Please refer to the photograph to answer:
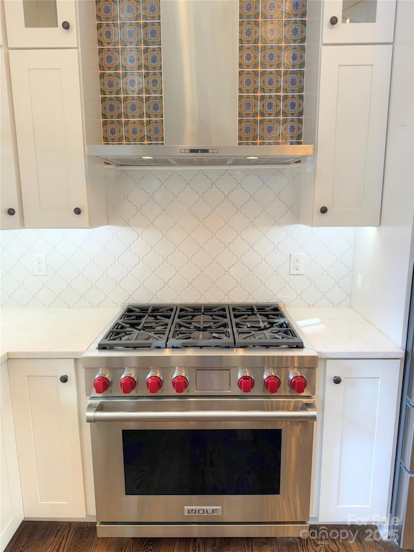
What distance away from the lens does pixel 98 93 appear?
5.74 ft

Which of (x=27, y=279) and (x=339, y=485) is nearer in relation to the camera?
(x=339, y=485)

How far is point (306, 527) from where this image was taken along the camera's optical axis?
1.51 meters

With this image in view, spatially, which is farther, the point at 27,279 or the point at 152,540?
the point at 27,279

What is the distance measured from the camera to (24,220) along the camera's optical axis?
65.4 inches

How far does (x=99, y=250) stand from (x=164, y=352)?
32.9 inches

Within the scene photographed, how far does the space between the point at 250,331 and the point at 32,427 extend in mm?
1048

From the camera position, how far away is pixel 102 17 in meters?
1.73

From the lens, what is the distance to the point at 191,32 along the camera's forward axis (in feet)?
5.16

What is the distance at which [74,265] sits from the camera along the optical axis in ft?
6.60

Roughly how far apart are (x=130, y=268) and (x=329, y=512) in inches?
60.8

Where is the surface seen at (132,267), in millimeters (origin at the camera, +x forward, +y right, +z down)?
(2018, -424, -48)

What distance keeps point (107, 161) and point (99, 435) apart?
1.26 meters

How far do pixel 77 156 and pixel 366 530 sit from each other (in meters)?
2.20

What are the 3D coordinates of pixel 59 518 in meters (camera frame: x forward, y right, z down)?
(1.66, -0.69, 1.13)

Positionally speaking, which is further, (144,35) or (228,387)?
(144,35)

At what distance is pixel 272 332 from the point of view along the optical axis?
159 centimetres

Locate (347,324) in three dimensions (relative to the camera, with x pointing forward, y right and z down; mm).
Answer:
(1771, 698, 242)

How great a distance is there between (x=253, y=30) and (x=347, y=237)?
1153 mm

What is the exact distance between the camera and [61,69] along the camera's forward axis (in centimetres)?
153

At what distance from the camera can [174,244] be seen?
1998mm
